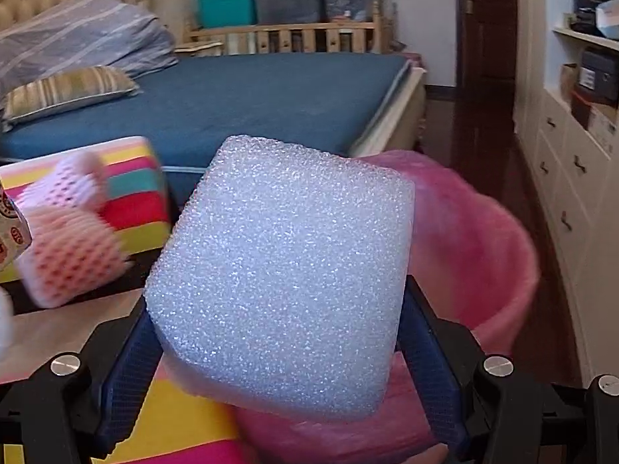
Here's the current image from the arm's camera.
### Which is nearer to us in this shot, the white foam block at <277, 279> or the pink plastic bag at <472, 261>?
The white foam block.

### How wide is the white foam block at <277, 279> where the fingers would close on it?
About 5.9 cm.

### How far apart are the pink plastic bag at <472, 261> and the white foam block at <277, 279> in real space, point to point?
About 23.1 cm.

